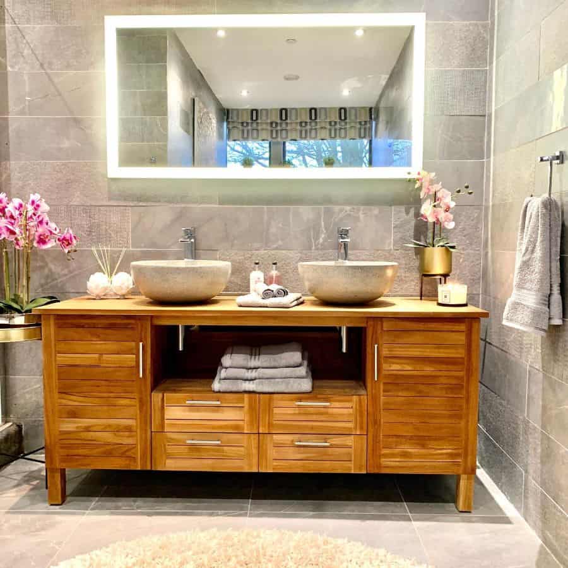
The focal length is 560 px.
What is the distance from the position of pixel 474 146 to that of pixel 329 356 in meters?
1.20

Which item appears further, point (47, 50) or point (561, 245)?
point (47, 50)

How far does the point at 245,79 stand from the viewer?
2646 mm

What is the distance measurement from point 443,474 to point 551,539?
2.19 ft

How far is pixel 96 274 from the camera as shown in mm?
2477

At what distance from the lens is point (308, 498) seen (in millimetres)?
2320

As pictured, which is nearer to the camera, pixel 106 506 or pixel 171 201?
pixel 106 506

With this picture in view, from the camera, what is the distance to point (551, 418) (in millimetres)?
1914

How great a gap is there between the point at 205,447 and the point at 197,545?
40 cm

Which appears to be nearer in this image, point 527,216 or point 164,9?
point 527,216

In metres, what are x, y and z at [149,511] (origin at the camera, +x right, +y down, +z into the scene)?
(-0.53, 0.90, 2.21)

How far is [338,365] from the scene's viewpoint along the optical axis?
268 cm

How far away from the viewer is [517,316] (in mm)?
1897

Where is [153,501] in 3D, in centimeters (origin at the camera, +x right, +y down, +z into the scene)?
(-53, 89, 229)

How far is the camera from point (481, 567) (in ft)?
6.01

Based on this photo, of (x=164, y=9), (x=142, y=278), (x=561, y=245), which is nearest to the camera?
(x=561, y=245)

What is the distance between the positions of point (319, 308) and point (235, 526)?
872mm

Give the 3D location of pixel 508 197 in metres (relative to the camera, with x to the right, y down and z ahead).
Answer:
(0.94, -0.36, 2.36)

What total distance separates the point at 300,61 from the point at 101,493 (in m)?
2.12

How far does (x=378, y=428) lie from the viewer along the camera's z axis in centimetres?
218

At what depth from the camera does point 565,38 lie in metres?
1.85

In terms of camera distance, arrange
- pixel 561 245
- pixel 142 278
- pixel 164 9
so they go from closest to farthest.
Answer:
pixel 561 245 → pixel 142 278 → pixel 164 9

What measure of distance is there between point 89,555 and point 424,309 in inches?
57.5
